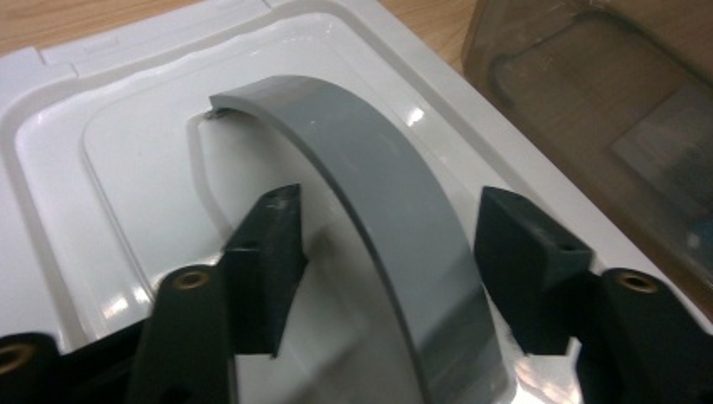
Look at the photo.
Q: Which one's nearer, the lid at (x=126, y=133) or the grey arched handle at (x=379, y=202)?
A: The grey arched handle
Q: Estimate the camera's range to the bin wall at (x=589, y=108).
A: Around 16.8 cm
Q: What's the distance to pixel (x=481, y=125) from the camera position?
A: Around 15.6 cm
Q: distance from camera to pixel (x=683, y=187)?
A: Around 15.3 cm
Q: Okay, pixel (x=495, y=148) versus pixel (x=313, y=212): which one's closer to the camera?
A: Pixel (x=313, y=212)
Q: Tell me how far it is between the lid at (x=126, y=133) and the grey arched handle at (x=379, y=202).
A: Around 10.8 cm
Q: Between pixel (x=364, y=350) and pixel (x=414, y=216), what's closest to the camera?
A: Pixel (x=414, y=216)
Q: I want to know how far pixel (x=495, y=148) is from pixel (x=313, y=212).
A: Around 8.2 cm
